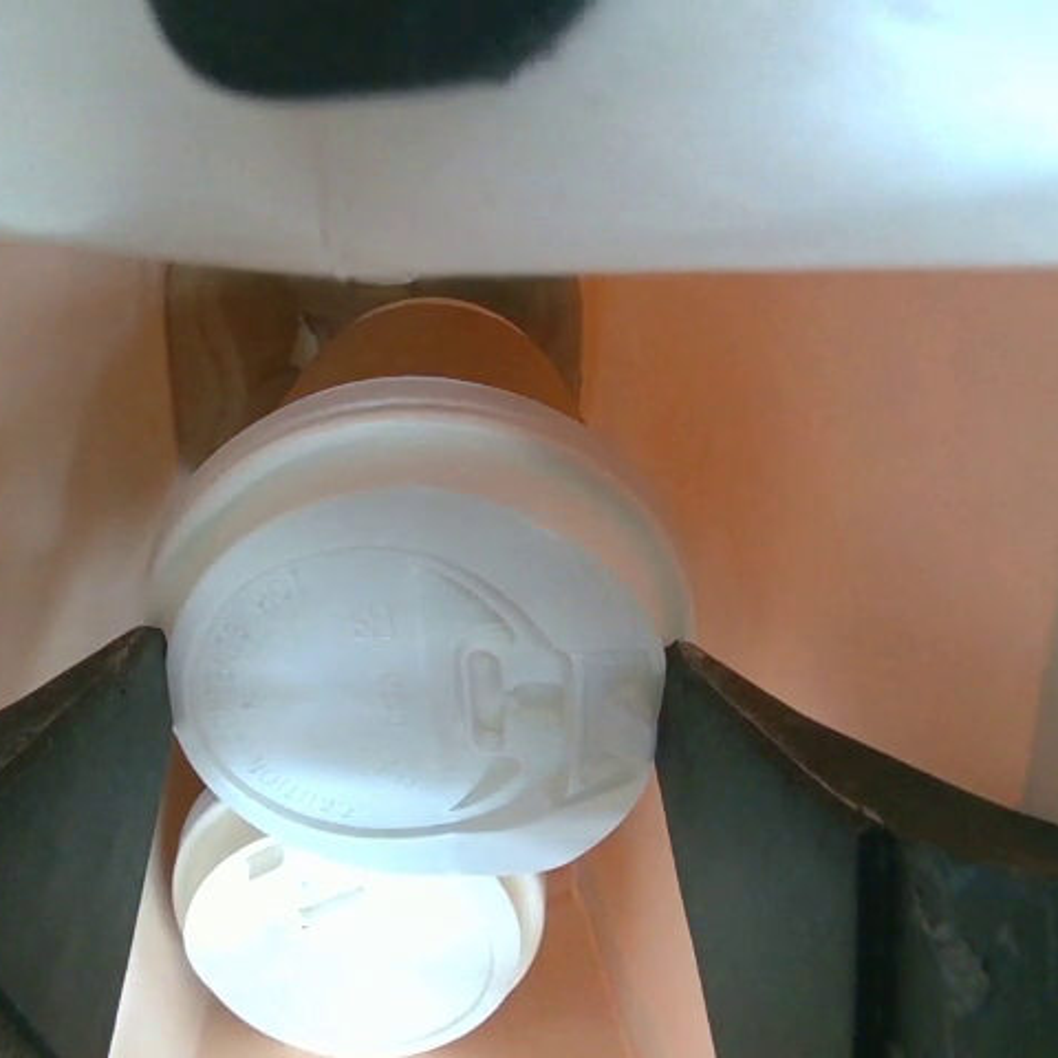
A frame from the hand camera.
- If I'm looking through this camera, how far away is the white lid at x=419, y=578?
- 132 mm
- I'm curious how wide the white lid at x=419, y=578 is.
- 74 mm
